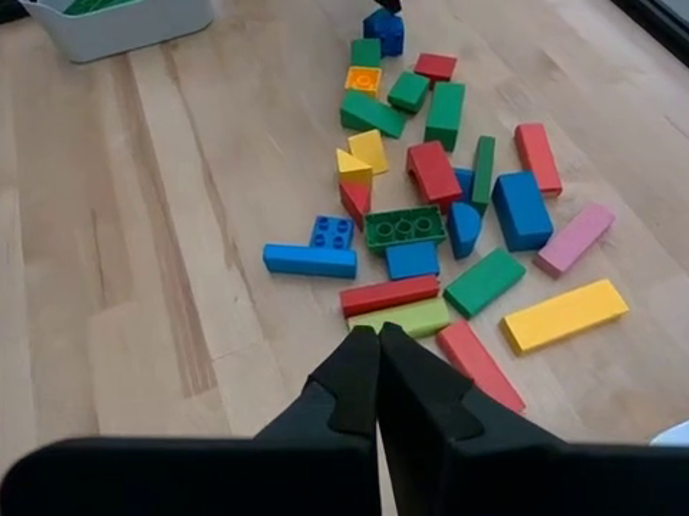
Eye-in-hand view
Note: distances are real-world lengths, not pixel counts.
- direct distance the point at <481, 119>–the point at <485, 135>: 48 millimetres
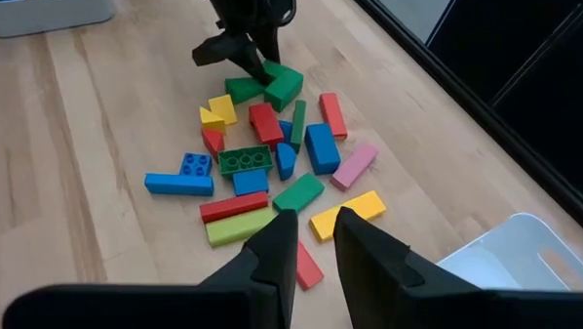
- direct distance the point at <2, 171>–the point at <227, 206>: 278 millimetres
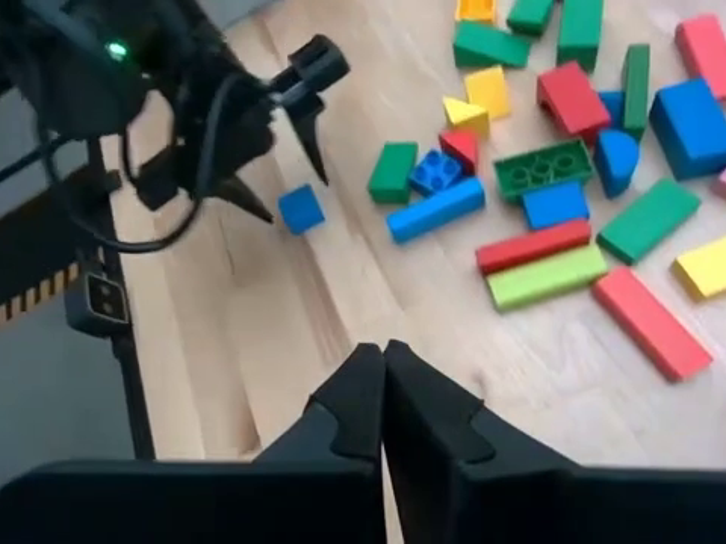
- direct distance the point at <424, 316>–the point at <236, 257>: 180 millimetres
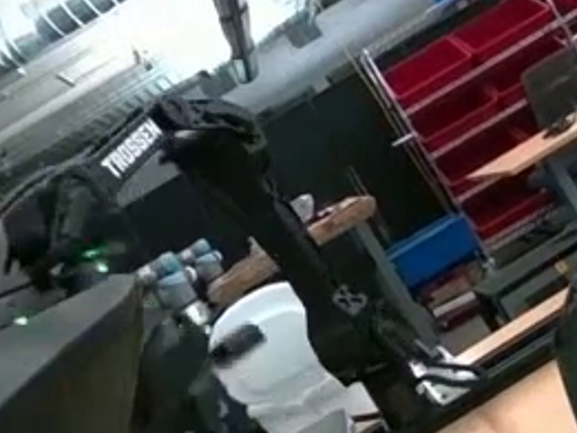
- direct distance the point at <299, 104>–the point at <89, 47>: 1433 millimetres
